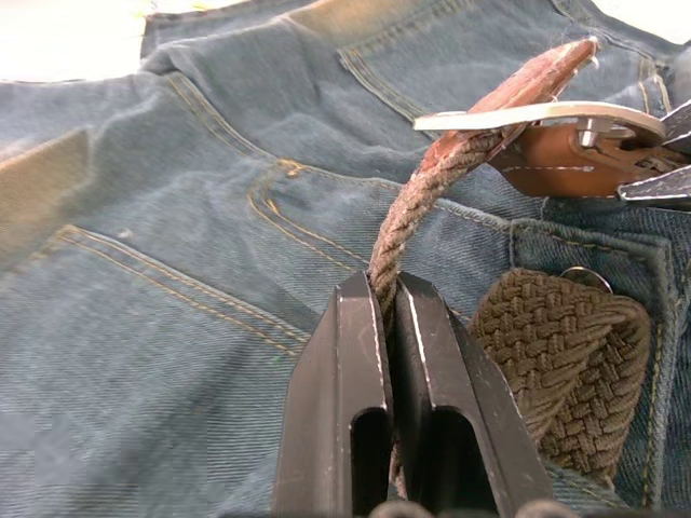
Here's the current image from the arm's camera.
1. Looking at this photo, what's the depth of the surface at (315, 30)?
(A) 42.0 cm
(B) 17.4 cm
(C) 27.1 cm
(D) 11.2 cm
C
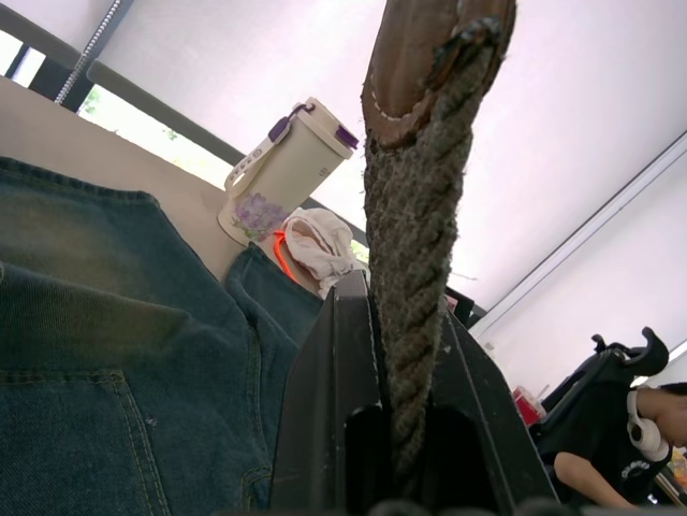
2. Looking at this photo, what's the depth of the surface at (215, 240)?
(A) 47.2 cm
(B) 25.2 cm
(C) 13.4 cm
A
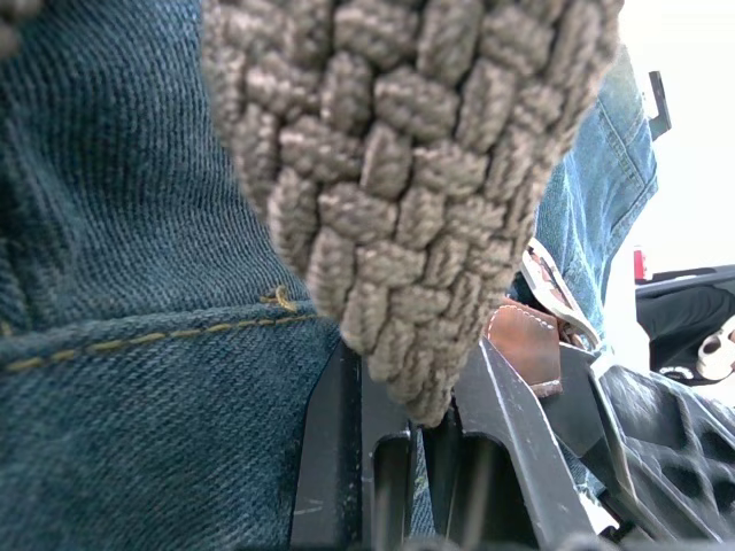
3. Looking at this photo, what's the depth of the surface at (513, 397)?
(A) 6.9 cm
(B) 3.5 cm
A
